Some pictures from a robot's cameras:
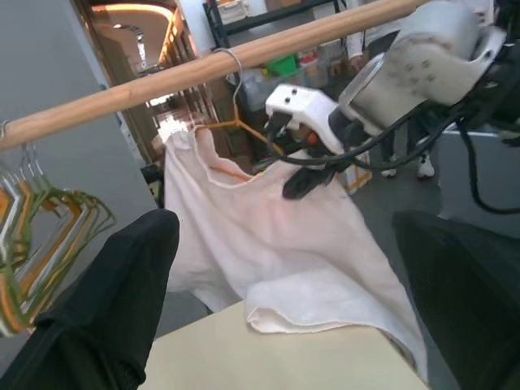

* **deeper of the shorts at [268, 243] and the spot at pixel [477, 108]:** shorts at [268, 243]
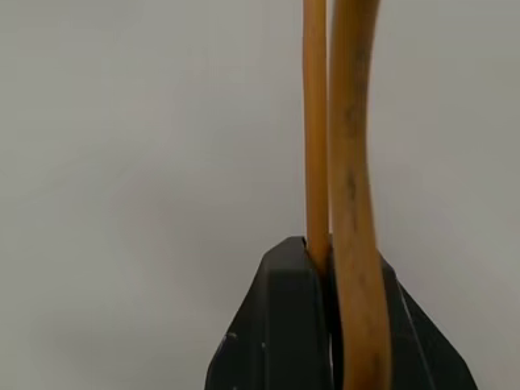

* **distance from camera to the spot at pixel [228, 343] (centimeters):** 6.7
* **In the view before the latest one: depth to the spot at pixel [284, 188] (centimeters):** 40.7
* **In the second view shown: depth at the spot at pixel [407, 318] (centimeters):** 6.7
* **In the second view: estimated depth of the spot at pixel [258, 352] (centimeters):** 6.4
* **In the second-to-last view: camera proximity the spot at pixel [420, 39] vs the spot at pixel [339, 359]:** spot at pixel [420, 39]
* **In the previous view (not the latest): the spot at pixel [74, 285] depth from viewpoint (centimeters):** 6.3
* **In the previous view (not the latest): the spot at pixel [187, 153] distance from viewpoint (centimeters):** 45.6
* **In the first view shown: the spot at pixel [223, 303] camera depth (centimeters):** 52.1
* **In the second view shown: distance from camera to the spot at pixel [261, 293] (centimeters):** 7.1
